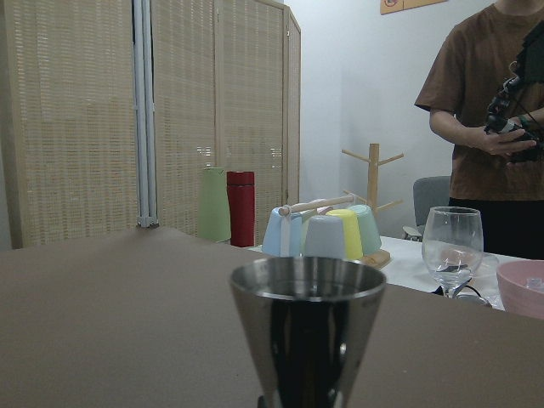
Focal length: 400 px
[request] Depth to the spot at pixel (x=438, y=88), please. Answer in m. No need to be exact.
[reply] 1.3 metres
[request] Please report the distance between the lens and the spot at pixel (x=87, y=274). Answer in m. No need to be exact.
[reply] 0.5 metres
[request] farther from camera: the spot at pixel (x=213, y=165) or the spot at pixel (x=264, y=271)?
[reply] the spot at pixel (x=213, y=165)
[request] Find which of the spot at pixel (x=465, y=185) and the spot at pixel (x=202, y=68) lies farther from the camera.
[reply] the spot at pixel (x=202, y=68)
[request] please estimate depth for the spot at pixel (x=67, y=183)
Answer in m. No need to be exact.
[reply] 1.2 metres
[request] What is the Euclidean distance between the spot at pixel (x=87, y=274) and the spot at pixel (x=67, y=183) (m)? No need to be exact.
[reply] 0.8 metres
